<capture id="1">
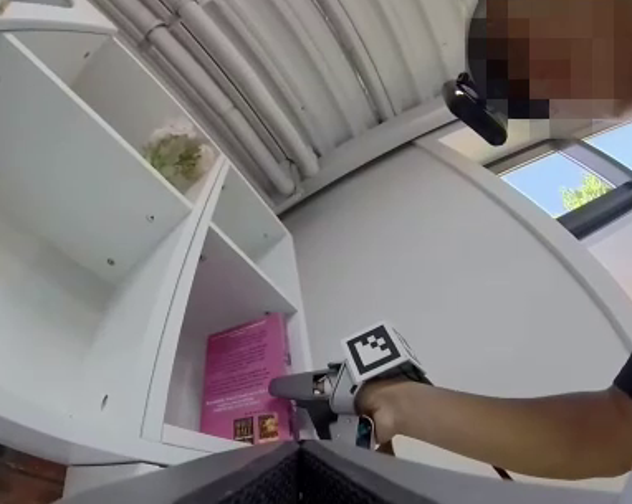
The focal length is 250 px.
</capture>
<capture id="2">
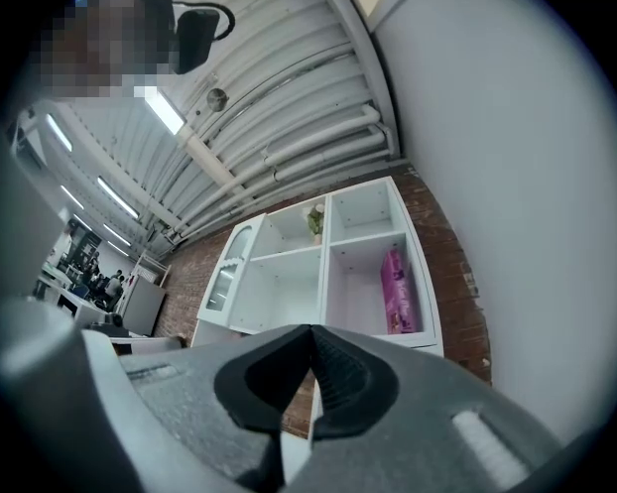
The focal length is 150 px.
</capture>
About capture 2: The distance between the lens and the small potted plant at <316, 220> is 29 inches.
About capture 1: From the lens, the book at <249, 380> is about 14 inches away.
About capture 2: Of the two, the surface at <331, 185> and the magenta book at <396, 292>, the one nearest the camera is the magenta book at <396, 292>.
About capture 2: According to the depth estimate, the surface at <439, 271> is 22 inches from the camera.
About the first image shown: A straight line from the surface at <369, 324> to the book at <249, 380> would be 22 inches long.
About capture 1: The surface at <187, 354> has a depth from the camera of 19 inches.
